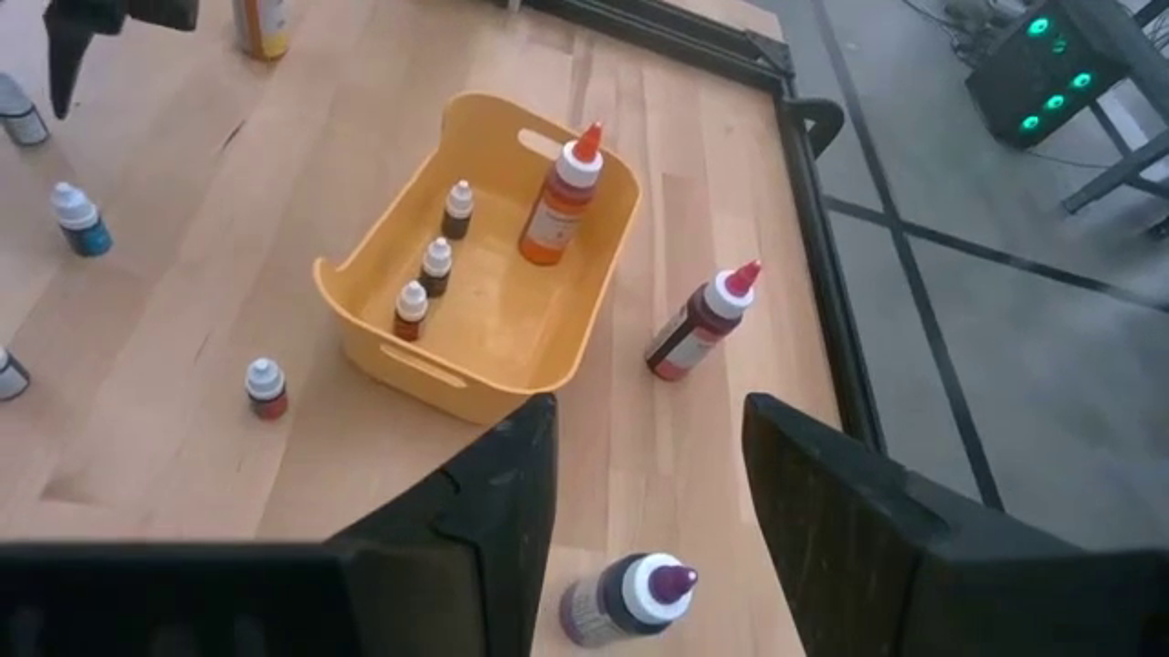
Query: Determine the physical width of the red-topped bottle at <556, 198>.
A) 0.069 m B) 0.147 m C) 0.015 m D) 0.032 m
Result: D
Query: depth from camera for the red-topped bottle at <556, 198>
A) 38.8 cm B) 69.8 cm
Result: A
